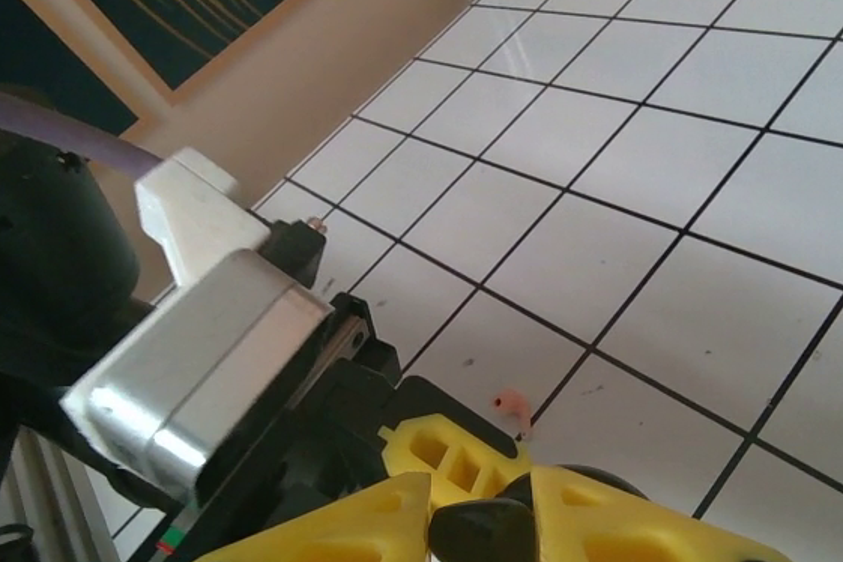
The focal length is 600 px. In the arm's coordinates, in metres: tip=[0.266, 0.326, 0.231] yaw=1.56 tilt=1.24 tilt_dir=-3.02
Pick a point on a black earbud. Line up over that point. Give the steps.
Black earbud: pixel (490, 541)
Spot straight below the gripper: (480, 503)
Error right in the image ≈ 0.002 m
Error up in the image ≈ -0.007 m
Image right, in the arm's axes = (cos(yaw), sin(yaw)) = (cos(1.56), sin(1.56)) = (0.011, 1.000)
Image up, in the arm's axes = (-sin(yaw), cos(yaw)) = (-1.000, 0.011)
Move = error right · image right + error up · image up = 0.002 · (0.011, 1.000) + (-0.007) · (-1.000, 0.011) = (0.007, 0.002) m
Target = tip + move = (0.266, 0.326) + (0.007, 0.002) = (0.273, 0.328) m
Length of the move = √(0.007² + 0.002²) = 0.007 m
Lined up before moving (within 0.02 m)? 0.007 < 0.02, so yes
